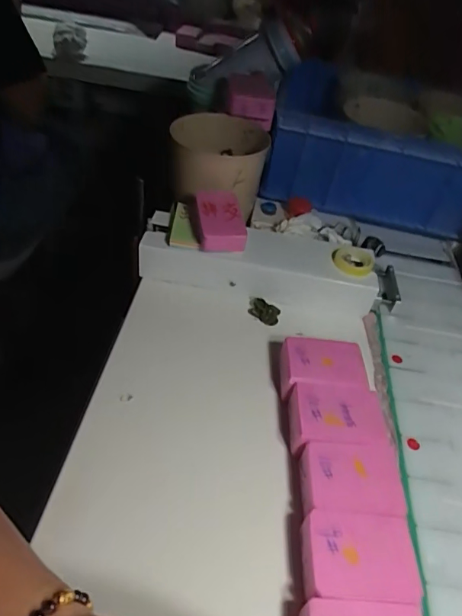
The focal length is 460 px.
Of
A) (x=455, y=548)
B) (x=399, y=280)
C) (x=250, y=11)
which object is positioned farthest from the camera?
(x=250, y=11)

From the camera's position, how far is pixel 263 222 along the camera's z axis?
570mm

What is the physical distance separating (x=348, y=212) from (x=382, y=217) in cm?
4.8

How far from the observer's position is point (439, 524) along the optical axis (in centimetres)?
34.2

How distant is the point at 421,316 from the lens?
507mm

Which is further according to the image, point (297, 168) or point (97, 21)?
point (97, 21)

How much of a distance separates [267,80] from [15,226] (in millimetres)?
650

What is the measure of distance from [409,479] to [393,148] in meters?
0.396

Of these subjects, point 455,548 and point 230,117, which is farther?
point 230,117

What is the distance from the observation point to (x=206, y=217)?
19.17 inches

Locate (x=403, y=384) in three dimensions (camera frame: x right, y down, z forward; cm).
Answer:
(16.4, 7.3, 43.8)

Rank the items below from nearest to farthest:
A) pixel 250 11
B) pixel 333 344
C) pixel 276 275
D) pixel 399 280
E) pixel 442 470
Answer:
pixel 442 470, pixel 333 344, pixel 276 275, pixel 399 280, pixel 250 11

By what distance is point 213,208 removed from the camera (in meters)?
0.485

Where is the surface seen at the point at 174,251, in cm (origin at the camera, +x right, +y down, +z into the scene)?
(-6.0, -6.0, 49.1)

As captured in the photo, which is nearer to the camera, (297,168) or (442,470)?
(442,470)

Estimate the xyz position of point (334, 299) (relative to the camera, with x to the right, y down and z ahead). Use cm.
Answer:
(11.1, -0.9, 49.6)

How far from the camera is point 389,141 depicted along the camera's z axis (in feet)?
1.854

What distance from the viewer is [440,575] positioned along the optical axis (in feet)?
1.039

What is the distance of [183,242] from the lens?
19.31 inches

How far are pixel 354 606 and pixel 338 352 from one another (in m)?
0.200

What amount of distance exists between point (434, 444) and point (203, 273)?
0.278 m

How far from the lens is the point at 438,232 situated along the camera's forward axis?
25.59 inches

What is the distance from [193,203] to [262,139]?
0.147 meters
